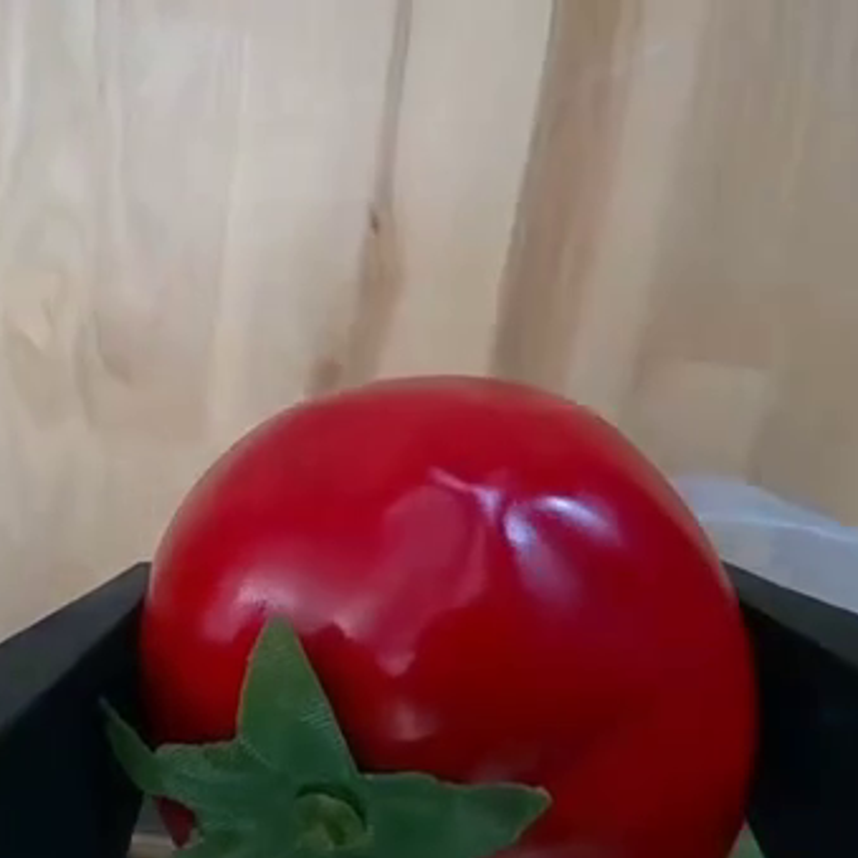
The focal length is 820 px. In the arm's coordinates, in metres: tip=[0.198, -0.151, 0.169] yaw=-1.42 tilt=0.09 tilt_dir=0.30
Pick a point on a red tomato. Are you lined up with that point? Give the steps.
Red tomato: pixel (449, 631)
Going straight down, the gripper lands at: (416, 606)
Gap right in the picture ≈ 0.000 m
Gap up in the picture ≈ 0.014 m (measured parallel to the ground, though from here the point appears below the landing spot)
Picture right, in the arm's axes = (cos(yaw), sin(yaw)) = (cos(-1.42), sin(-1.42)) = (0.150, -0.989)
Picture up, in the arm's axes = (-sin(yaw), cos(yaw)) = (0.989, 0.150)
Move = gap right · picture right + gap up · picture up = 0.000 · (0.150, -0.989) + 0.014 · (0.989, 0.150) = (0.014, 0.002) m
New position = tip + move = (0.198, -0.151) + (0.014, 0.002) = (0.212, -0.149) m
Distance to move = √(0.014² + 0.002²) = 0.014 m
Lined up (within 0.02 m)? 0.014 < 0.02, so yes
